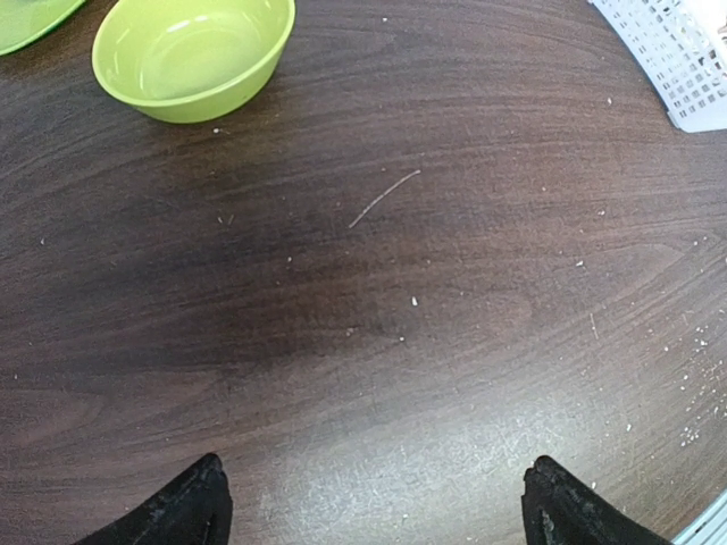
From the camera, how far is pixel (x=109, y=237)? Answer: 18.2 centimetres
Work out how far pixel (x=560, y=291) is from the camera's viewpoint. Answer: 22.8 centimetres
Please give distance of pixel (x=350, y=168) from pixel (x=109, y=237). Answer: 14.6 centimetres
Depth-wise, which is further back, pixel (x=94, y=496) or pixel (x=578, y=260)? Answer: pixel (x=578, y=260)
